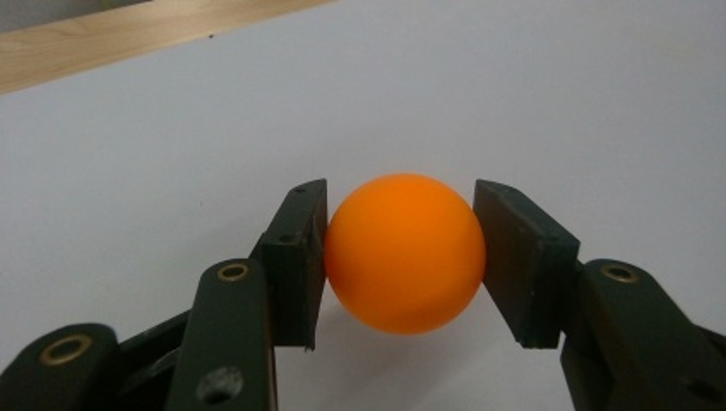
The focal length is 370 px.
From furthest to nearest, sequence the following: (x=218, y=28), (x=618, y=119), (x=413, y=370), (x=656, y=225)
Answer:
(x=218, y=28), (x=618, y=119), (x=656, y=225), (x=413, y=370)

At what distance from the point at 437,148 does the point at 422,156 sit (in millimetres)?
11

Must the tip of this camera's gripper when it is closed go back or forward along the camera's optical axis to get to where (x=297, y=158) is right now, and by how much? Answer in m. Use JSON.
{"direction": "forward", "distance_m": 0.064}

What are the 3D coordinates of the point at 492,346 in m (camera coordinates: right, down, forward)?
(0.045, 0.049, 0.130)

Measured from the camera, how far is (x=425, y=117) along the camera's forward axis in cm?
19.7

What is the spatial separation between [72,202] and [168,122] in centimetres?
5.6

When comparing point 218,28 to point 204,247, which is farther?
point 218,28

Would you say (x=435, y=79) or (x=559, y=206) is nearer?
(x=559, y=206)

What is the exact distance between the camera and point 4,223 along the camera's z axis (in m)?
0.148

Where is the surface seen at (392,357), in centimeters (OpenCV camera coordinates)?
(1.0, 5.1, 12.5)

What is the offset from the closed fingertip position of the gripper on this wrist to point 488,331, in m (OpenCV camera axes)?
(0.035, 0.043, 0.021)

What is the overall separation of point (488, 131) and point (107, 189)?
183 millimetres

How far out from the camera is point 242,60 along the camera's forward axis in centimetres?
21.6

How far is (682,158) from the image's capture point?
0.629 feet

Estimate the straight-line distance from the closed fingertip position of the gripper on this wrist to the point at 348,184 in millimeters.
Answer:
60

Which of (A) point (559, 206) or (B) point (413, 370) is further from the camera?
(A) point (559, 206)

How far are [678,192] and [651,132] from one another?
0.042 meters

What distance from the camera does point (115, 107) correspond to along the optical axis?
0.188 metres

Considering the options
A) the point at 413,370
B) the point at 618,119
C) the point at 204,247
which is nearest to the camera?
the point at 413,370

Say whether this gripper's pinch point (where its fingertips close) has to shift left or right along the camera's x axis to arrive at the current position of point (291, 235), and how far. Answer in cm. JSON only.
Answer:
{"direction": "left", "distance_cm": 2.5}

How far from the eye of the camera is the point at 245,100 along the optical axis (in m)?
0.197

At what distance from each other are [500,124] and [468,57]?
61 millimetres

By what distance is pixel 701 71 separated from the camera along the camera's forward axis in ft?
0.786

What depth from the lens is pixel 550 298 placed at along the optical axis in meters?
0.077

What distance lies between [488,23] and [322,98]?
0.142m

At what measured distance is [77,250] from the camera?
0.142 meters

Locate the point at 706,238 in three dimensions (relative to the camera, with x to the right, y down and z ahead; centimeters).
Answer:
(15.2, 1.5, 16.3)
